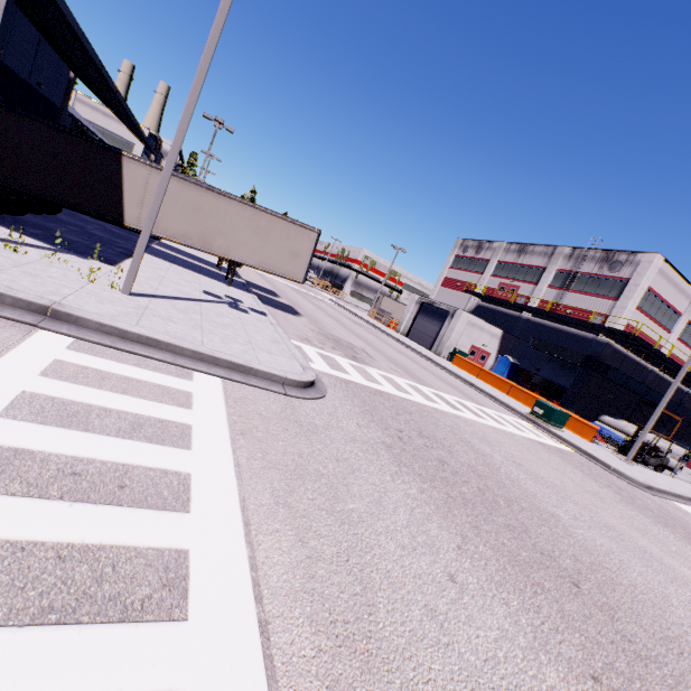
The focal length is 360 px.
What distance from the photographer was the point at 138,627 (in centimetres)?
233

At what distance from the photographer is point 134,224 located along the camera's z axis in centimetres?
1501

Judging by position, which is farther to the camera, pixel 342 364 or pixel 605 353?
pixel 605 353

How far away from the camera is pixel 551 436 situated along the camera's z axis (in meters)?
18.5

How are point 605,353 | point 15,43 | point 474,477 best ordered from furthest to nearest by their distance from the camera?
point 605,353 > point 15,43 > point 474,477

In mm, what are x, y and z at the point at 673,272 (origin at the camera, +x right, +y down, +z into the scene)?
(27515, -6117, 30410)

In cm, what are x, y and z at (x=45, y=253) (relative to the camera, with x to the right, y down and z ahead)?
(-735, -225, 869)

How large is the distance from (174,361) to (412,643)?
5.51 m

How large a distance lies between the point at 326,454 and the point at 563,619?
367 cm

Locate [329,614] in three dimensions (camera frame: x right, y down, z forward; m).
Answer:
(-0.14, 2.30, 3.06)

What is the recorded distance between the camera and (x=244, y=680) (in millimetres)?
2322

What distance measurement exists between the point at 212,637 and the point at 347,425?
5.11 m

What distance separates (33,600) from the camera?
7.27ft

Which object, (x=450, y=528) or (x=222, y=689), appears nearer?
(x=222, y=689)

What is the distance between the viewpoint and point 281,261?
58.1 feet

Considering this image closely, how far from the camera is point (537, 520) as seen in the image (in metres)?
7.09

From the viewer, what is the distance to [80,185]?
45.7 ft

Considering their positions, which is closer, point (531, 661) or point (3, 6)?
point (531, 661)

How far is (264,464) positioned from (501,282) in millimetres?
42241

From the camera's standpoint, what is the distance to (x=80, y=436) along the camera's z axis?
3749 mm

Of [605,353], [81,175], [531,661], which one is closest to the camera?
[531,661]

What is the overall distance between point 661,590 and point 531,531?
2.58m

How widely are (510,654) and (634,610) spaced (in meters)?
3.42
